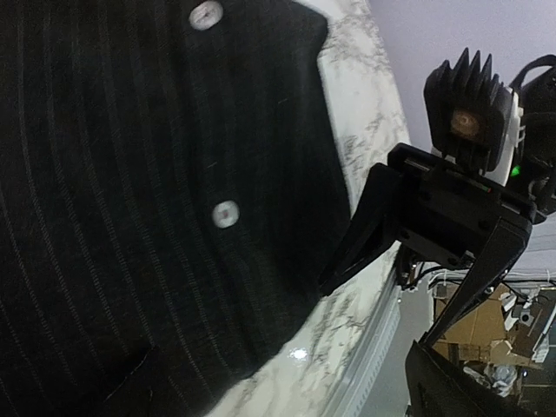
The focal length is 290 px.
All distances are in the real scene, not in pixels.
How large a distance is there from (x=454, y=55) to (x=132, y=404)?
0.710m

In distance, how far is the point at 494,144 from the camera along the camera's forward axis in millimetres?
107

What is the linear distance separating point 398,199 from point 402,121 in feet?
1.526

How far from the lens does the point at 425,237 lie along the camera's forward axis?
0.580 ft

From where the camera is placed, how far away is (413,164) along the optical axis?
0.164m

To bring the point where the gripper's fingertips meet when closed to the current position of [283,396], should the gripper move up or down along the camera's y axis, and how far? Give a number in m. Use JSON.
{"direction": "down", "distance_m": 0.099}

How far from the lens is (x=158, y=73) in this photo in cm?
9.8

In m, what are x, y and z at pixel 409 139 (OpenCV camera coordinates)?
(0.298, -0.177, 0.633)

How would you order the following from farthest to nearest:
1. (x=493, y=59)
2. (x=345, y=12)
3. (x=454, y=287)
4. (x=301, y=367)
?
(x=454, y=287), (x=493, y=59), (x=345, y=12), (x=301, y=367)

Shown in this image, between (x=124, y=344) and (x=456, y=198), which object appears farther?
(x=456, y=198)

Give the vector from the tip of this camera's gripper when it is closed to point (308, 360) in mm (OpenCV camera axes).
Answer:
(22, 80, 151)

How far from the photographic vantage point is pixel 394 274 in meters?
0.457

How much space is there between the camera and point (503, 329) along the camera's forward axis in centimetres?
191.7

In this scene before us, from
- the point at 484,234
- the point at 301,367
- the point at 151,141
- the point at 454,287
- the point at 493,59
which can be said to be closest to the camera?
the point at 151,141

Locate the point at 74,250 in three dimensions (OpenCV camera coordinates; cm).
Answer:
(-6.8, 1.2, 7.9)

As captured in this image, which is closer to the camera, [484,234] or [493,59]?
[484,234]

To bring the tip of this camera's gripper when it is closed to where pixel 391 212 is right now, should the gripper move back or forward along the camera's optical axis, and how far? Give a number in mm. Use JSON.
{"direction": "forward", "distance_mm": 73}

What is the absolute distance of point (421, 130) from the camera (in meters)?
0.609

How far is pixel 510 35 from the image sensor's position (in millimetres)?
399

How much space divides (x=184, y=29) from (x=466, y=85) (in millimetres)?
115

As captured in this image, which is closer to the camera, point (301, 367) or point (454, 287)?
point (301, 367)

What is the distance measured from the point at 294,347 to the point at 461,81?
22.0 cm

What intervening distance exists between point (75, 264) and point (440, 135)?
0.170 meters

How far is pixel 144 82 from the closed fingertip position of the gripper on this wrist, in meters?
0.116

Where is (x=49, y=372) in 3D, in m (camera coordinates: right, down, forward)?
(-0.077, 0.052, 0.066)

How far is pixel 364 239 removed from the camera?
0.150 metres

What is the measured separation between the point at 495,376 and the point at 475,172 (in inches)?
132.39
